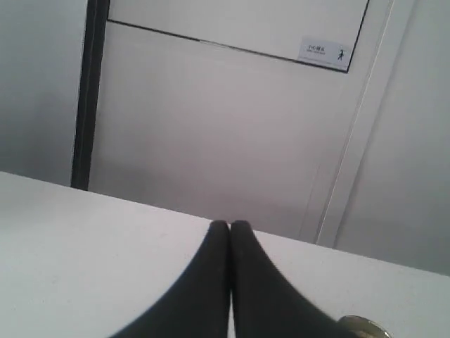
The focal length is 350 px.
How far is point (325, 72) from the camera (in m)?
1.03
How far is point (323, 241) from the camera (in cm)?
117.9
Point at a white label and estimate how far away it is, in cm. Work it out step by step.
Position in the image: (333, 55)
Edge pixels: (300, 48), (349, 59)
Size in the image = √((349 − 300)² + (59 − 48)²) = 50 px
True size ≈ 14.4 cm
Depth = focal length × true size / size in the image = 350 × 14.4 / 50 = 100.8 cm
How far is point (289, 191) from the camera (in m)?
1.14
